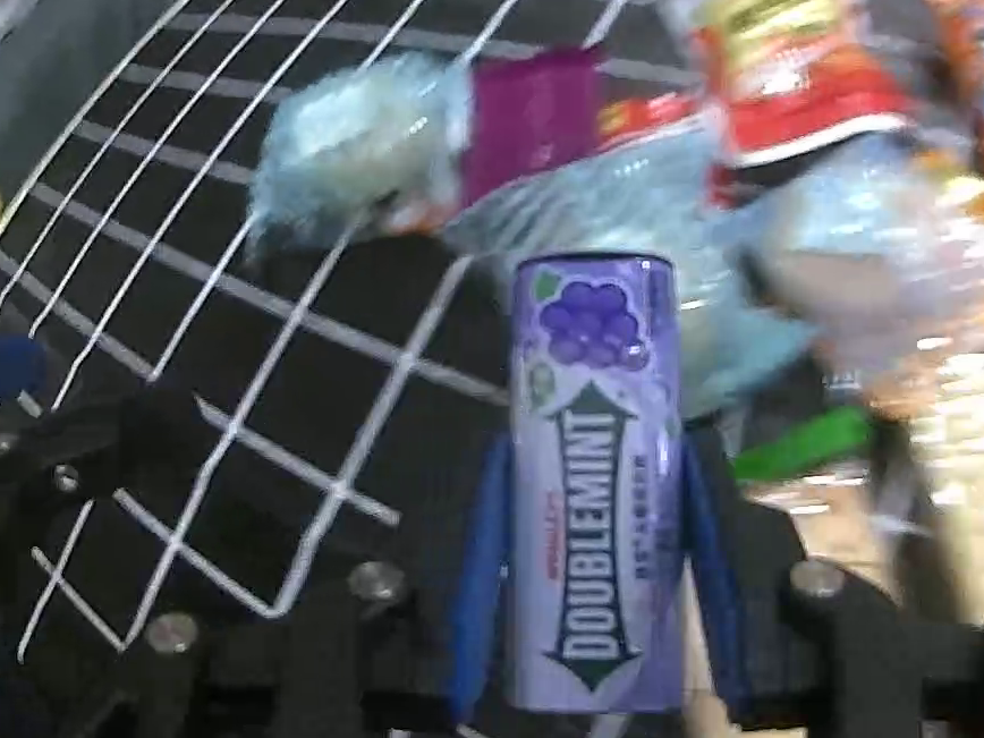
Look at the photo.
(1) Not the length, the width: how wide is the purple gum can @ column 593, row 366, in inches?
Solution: 1.0 inches
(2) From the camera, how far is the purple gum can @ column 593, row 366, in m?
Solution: 0.113 metres
